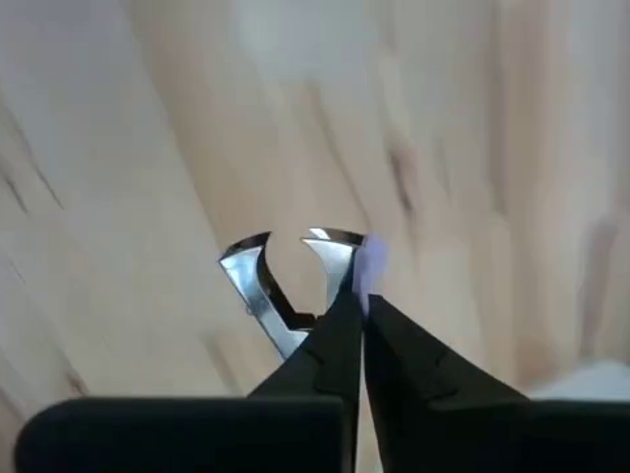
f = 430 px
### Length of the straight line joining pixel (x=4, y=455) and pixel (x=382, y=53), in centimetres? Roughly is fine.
22 cm

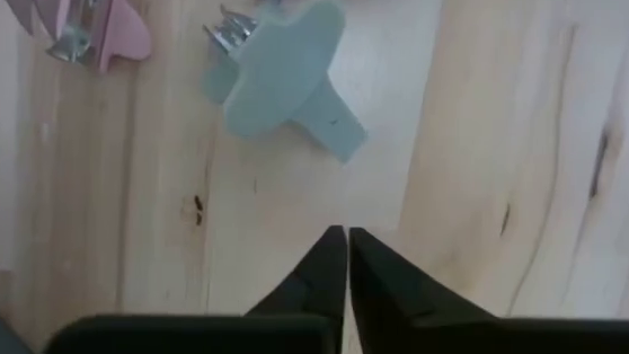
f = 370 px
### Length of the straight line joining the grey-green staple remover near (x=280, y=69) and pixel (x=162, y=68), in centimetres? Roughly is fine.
4 cm

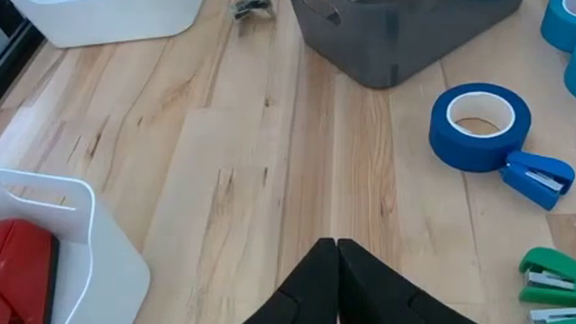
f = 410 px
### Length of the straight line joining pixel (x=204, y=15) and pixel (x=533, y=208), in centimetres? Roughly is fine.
38 cm

